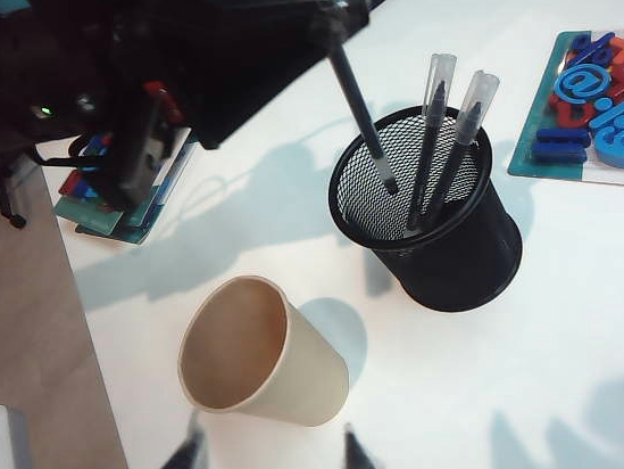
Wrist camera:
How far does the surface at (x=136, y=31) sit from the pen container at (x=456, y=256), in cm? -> 18.5
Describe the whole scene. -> A black robotic arm or gripper reaches over a white table, with a pen held above a black mesh holder that has two capped pens in it. An empty beige cup stands nearby. Packs of colorful plastic pieces lie at the right and left of the table.
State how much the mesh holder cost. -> I can't tell its price from the photo.
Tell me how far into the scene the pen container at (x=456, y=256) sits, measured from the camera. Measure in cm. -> 27.4
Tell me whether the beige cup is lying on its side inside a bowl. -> No, it isn't in a bowl.
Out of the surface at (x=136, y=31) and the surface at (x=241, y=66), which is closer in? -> surface at (x=136, y=31)
